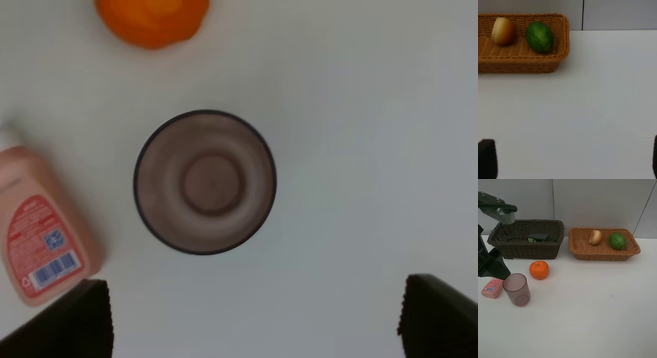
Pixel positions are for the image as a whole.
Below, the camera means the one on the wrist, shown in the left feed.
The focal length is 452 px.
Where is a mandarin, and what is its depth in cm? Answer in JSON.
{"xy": [153, 18], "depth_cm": 26.9}
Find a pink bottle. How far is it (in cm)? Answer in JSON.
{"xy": [41, 238], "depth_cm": 28.3}
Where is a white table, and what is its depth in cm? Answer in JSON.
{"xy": [358, 112], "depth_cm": 32.4}
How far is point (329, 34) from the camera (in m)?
0.322
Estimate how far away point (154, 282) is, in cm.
32.0
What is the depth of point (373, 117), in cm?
32.5
